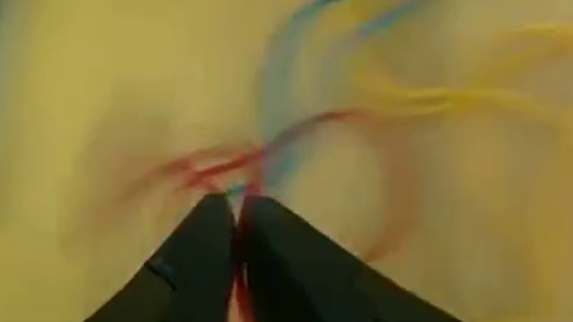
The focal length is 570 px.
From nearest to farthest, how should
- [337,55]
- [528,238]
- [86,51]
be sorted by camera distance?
[528,238] → [337,55] → [86,51]

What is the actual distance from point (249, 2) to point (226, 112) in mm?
41

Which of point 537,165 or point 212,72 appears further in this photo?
point 212,72

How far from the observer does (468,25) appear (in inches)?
6.84

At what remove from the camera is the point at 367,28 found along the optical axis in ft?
0.605

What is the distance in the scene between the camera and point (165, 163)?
7.84 inches

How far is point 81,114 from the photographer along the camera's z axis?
0.713ft

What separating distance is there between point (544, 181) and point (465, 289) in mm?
34

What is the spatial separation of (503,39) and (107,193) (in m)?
0.139

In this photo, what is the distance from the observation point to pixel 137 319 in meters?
0.061

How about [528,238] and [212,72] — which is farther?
[212,72]

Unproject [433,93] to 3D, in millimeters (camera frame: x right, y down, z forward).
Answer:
(42, -20, 173)

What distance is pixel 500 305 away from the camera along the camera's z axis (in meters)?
0.156

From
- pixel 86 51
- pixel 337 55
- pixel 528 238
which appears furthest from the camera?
pixel 86 51

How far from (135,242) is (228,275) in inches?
5.11

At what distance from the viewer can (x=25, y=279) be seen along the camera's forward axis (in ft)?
0.686

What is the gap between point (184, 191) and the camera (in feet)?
0.637

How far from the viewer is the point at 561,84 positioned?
0.162 m

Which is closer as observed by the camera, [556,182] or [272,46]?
[556,182]

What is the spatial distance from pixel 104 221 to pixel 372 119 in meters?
0.101

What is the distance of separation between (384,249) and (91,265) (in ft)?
0.337

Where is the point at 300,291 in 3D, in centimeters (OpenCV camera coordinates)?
(0.1, 1.6, 7.3)

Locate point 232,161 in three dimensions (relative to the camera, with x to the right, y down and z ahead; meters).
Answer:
(-0.019, 0.000, 0.190)
